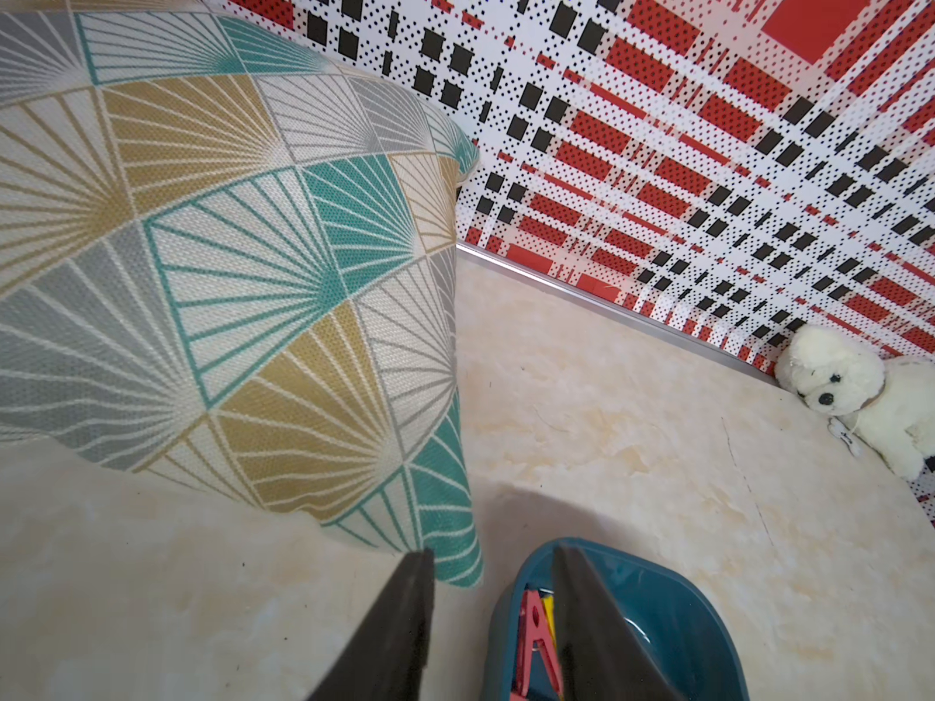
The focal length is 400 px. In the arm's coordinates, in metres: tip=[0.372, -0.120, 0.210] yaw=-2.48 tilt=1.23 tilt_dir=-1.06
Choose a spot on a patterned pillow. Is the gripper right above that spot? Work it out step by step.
Patterned pillow: at (190, 195)
Going straight down, the gripper lands at: (355, 661)
Error right in the picture ≈ -0.124 m
Error up in the picture ≈ 0.130 m
Picture right, in the arm's axes = (cos(yaw), sin(yaw)) = (cos(-2.48), sin(-2.48)) = (-0.789, -0.614)
Picture up, in the arm's axes = (-sin(yaw), cos(yaw)) = (0.614, -0.789)
Move = error right × picture right + error up × picture up = -0.124 × (-0.789, -0.614) + 0.130 × (0.614, -0.789) = (0.178, -0.026) m
Target = tip + move = (0.372, -0.120) + (0.178, -0.026) = (0.550, -0.146) m
Length of the move = √(0.178² + (-0.026)²) = 0.180 m
Lined up (within 0.02 m)? 0.180 ≥ 0.02, so no
